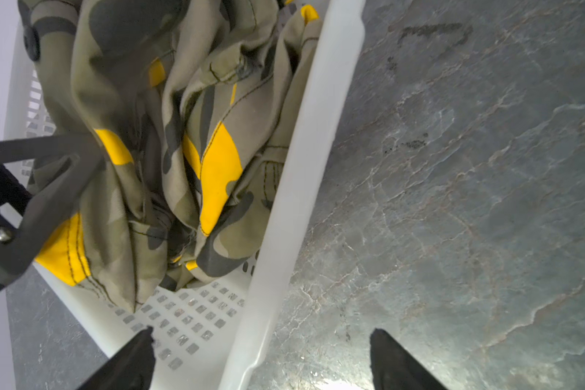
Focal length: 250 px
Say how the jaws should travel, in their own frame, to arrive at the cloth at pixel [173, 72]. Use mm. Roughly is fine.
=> left by 51 mm, up by 87 mm, forward by 106 mm
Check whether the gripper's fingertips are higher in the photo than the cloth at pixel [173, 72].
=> no
